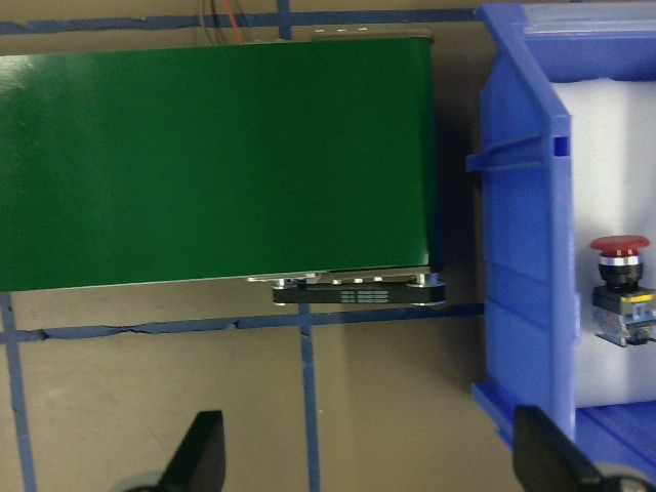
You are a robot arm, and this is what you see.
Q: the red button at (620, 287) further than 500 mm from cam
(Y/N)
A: N.
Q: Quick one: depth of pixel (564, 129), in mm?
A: 257
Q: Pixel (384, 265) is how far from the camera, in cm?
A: 31.2
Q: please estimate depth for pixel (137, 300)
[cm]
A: 37.7
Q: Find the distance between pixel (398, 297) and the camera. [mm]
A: 325
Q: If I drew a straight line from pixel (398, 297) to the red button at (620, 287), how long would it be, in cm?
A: 17.1
